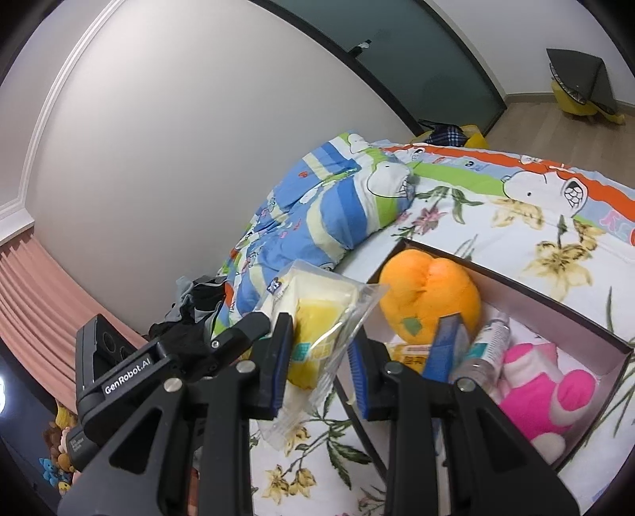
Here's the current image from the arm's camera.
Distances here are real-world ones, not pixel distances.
The distance separating the spot at pixel [182, 173] and the spot at pixel [349, 145] is roughly 858 mm.
The spot at pixel [372, 91] sits 1055 mm from the camera.
Of the two, the spot at pixel [193, 374] and the spot at pixel [349, 145], the farther is the spot at pixel [349, 145].
Of the spot at pixel [421, 260] and the spot at pixel [182, 173], the shallower in depth is the spot at pixel [421, 260].
The spot at pixel [343, 81] appears at a camera distance of 1017 mm.
The estimated depth of the spot at pixel [320, 351] from the camera is 108 mm.
Going straight from the spot at pixel [193, 374] to the spot at pixel [343, 81] covers 1349 mm.
